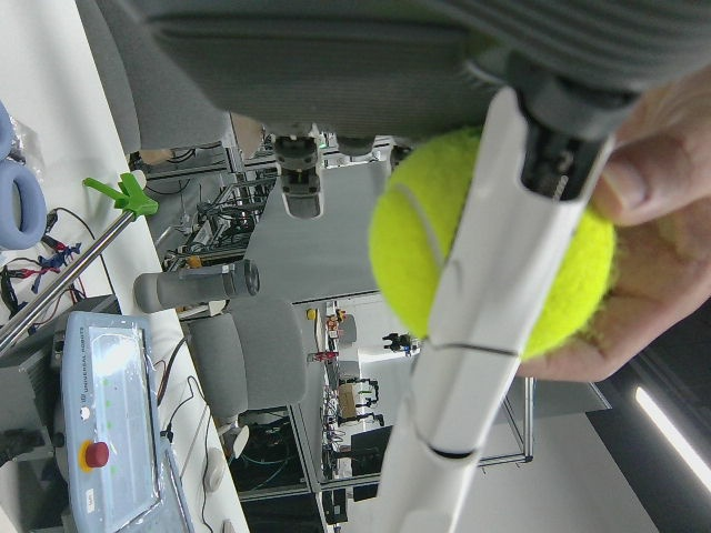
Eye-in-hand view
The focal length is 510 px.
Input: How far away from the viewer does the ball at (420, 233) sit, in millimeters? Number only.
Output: 120
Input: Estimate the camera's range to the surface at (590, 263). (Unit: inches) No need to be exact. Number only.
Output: 5
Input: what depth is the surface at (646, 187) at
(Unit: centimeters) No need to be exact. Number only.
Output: 11
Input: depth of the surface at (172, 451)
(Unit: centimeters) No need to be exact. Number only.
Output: 97
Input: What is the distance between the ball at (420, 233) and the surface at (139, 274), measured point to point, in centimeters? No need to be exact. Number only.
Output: 99
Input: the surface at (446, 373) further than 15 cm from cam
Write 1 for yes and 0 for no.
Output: 0
